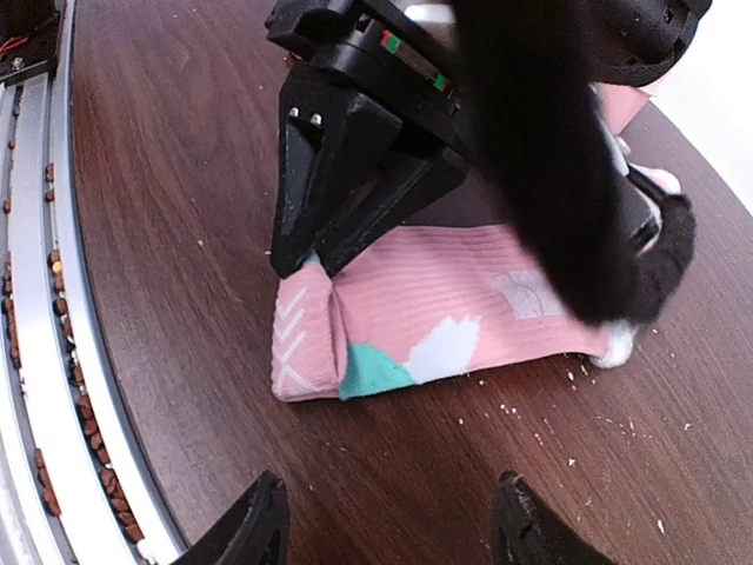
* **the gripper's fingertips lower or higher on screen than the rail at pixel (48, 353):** Lower
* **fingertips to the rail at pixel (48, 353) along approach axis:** 4.1 cm
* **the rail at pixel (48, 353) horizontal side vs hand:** Left
